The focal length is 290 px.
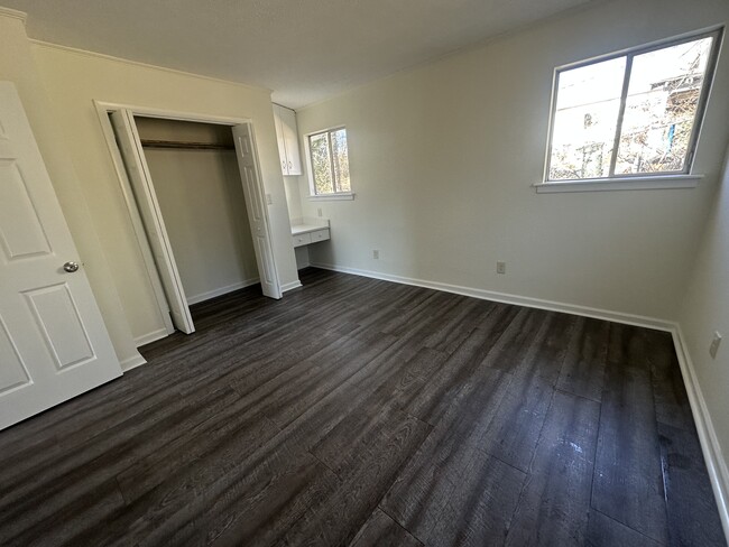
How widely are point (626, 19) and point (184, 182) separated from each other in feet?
14.9

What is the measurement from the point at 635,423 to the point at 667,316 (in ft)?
4.54

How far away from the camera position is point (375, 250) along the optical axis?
429 cm

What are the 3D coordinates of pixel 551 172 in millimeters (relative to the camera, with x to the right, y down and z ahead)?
(1761, -957, 2734)

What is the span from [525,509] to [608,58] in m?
3.16

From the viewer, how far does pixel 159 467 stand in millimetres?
1570

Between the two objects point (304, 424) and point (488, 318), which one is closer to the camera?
point (304, 424)

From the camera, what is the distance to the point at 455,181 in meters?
3.27

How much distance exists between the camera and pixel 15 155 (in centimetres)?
182

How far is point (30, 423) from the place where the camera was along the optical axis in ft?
6.45

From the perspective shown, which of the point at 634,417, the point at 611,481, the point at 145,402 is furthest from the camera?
the point at 145,402

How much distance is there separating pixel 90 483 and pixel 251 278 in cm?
318

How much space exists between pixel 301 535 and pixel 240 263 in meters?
3.73

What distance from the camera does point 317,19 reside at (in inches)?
86.0

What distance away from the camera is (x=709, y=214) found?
209 centimetres

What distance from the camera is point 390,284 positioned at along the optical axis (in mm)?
4113

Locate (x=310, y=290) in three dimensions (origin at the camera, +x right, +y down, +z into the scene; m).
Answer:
(-0.77, 0.24, 4.08)

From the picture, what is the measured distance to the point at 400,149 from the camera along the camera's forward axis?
3594 millimetres

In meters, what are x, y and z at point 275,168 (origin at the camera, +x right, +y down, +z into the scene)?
(-1.15, -1.35, 3.74)

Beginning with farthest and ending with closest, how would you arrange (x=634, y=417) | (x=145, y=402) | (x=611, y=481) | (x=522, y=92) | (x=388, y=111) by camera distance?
(x=388, y=111), (x=522, y=92), (x=145, y=402), (x=634, y=417), (x=611, y=481)

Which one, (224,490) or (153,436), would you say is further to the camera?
(153,436)

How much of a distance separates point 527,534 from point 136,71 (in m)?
4.20

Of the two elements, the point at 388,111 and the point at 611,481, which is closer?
the point at 611,481
